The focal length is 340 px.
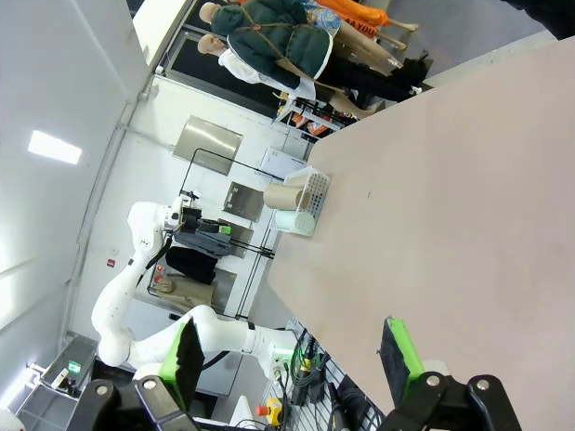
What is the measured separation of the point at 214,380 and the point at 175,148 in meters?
3.143

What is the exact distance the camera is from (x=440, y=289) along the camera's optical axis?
446mm

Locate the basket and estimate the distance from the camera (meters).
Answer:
(314,189), 1.017 meters

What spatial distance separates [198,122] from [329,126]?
1.797 m

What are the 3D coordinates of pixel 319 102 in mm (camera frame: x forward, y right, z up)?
(3162, 308, 1102)

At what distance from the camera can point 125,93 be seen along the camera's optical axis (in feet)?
11.197

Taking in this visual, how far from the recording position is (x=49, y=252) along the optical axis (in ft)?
9.073

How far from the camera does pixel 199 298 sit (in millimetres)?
4066

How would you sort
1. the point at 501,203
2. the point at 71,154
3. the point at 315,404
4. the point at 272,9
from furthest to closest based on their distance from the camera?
the point at 71,154, the point at 272,9, the point at 315,404, the point at 501,203

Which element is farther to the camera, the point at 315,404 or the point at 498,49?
the point at 498,49

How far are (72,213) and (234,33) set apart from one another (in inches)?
102.21

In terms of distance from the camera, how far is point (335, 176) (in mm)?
996

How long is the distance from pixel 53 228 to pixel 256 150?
8.540ft

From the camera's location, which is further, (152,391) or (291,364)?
(291,364)

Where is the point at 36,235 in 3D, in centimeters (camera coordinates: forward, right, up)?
(239.2, -221.2, -16.1)

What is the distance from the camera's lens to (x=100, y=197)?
377.8 cm

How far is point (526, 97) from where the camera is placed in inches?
14.91

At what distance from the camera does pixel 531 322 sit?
0.938ft
